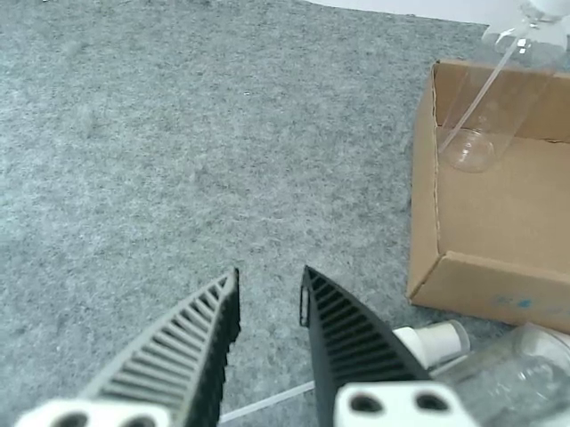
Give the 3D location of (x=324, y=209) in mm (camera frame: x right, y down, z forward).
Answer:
(29, -6, 297)

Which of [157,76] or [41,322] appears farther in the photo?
[157,76]

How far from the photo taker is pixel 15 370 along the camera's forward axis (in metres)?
0.23

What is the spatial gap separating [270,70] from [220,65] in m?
0.05

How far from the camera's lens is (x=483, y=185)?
312mm

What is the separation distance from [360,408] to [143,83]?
1.201 ft

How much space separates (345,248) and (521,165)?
166 mm

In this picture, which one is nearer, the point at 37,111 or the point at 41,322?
the point at 41,322

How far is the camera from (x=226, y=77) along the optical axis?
0.38 metres

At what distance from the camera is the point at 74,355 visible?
0.784 ft

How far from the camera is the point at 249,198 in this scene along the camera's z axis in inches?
11.82

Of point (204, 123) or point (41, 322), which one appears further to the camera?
point (204, 123)

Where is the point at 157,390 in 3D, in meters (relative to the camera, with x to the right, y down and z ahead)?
(-0.026, 0.035, 0.083)

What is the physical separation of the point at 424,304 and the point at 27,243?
26.9 centimetres

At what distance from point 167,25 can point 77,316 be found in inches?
12.35

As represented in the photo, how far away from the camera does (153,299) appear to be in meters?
0.26

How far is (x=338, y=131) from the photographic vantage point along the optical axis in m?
0.34

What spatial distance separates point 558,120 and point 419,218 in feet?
0.53

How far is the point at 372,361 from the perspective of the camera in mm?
90

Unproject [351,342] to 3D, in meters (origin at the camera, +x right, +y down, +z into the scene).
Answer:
(0.016, 0.030, 0.097)

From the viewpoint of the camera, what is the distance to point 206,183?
12.13 inches
